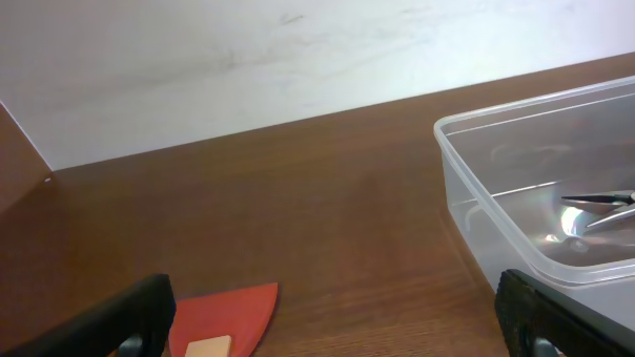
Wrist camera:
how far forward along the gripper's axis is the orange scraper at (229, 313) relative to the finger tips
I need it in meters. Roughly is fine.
roughly 0.13 meters
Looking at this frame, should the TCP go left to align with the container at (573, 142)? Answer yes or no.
no
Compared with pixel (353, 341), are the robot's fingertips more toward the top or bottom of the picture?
top
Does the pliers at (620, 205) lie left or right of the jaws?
right
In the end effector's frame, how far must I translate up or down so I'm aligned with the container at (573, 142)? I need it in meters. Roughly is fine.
down 0.05 meters
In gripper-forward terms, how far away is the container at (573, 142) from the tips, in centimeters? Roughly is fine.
roughly 24 centimeters
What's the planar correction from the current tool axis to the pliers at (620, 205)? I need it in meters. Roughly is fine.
right 0.26 meters; down 0.09 meters
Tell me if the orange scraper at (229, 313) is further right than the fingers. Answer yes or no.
no
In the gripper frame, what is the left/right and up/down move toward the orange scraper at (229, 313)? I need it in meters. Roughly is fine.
left 0.09 meters; down 0.16 meters
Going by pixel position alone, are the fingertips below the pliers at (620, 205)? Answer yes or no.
yes
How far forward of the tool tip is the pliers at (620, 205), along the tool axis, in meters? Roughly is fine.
roughly 0.19 meters
